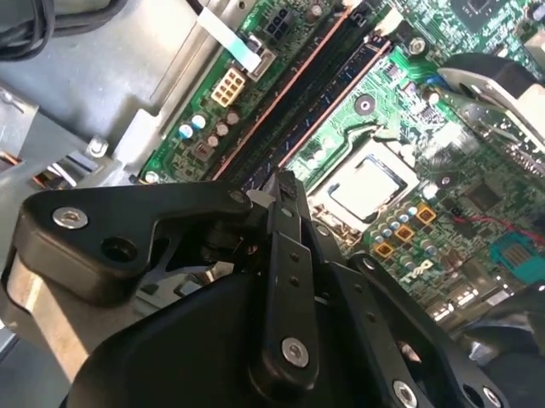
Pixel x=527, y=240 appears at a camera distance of 0.226 m.
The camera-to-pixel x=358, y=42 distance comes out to 0.173 m.
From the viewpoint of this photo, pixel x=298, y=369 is 0.060 m away.
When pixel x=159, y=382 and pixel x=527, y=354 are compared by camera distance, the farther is pixel x=527, y=354.
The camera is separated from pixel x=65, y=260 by 0.063 m.
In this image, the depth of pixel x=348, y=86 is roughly 0.158 m.
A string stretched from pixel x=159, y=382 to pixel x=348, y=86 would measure 0.144 m.
